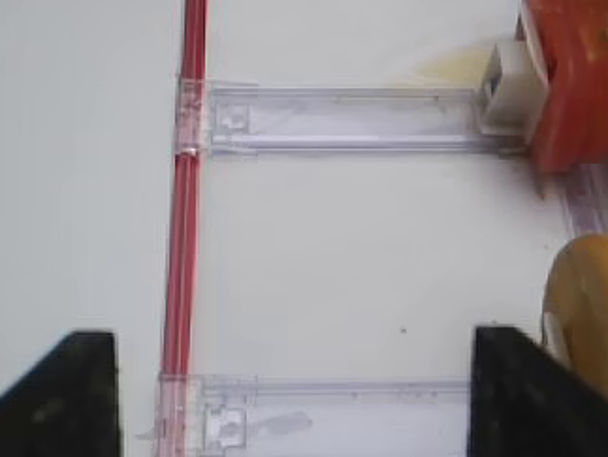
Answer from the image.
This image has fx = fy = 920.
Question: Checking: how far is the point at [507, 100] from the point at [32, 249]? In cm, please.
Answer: Around 20 cm, point to point.

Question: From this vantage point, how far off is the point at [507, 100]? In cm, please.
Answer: 38 cm, roughly.

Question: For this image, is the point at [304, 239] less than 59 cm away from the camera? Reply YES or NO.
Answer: YES

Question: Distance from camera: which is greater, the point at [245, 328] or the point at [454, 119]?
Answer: The point at [454, 119] is further.

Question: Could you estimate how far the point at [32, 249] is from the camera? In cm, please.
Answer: Its depth is about 37 cm.

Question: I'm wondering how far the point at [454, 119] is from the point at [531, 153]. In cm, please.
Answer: Best guess: 4 cm.

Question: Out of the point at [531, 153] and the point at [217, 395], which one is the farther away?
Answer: It's the point at [531, 153].

